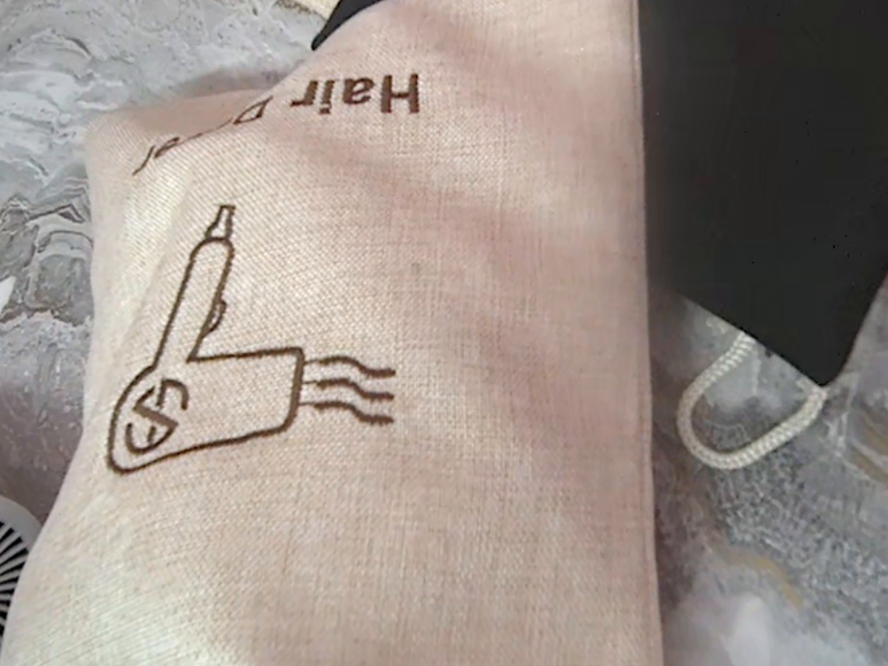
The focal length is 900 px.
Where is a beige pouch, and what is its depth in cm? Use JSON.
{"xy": [340, 560], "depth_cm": 17.2}
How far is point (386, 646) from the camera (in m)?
0.165
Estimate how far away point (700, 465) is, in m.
0.221
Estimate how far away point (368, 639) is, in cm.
16.5
